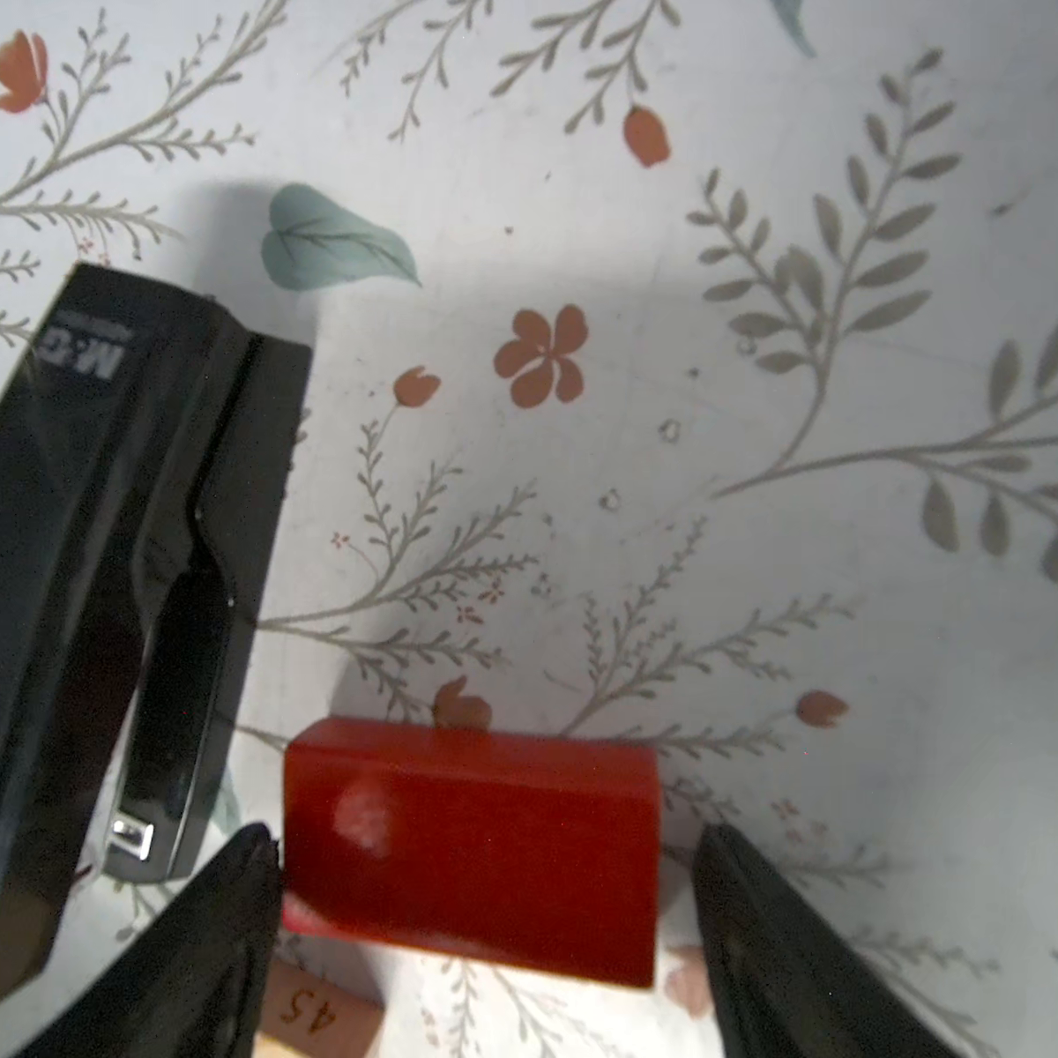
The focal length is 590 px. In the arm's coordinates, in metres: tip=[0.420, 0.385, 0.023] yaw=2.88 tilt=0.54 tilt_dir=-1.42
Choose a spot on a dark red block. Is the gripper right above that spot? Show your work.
Dark red block: at (468, 841)
Spot straight below the gripper: (496, 857)
Gap right in the picture ≈ -0.003 m
Gap up in the picture ≈ 0.006 m
Picture right, in the arm's axes = (cos(yaw), sin(yaw)) = (cos(2.88), sin(2.88)) = (-0.966, 0.259)
Picture up, in the arm's axes = (-sin(yaw), cos(yaw)) = (-0.259, -0.966)
Move = gap right · picture right + gap up · picture up = -0.003 · (-0.966, 0.259) + 0.006 · (-0.259, -0.966) = (0.001, -0.007) m
Goal = tip + move = (0.420, 0.385) + (0.001, -0.007) = (0.421, 0.378) m
Length of the move = √(0.001² + (-0.007)²) = 0.007 m
Lined up (within 0.02 m)? 0.007 < 0.02, so yes
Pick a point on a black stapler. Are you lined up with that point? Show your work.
Black stapler: at (58, 642)
Spot straight below the gripper: (496, 857)
Gap right in the picture ≈ -0.051 m
Gap up in the picture ≈ 0.035 m
Picture right, in the arm's axes = (cos(yaw), sin(yaw)) = (cos(2.88), sin(2.88)) = (-0.966, 0.259)
Picture up, in the arm's axes = (-sin(yaw), cos(yaw)) = (-0.259, -0.966)
Move = gap right · picture right + gap up · picture up = -0.051 · (-0.966, 0.259) + 0.035 · (-0.259, -0.966) = (0.040, -0.047) m
Goal = tip + move = (0.420, 0.385) + (0.040, -0.047) = (0.460, 0.338) m
Length of the move = √(0.040² + (-0.047)²) = 0.062 m
Lined up (within 0.02 m)? 0.062 ≥ 0.02, so no
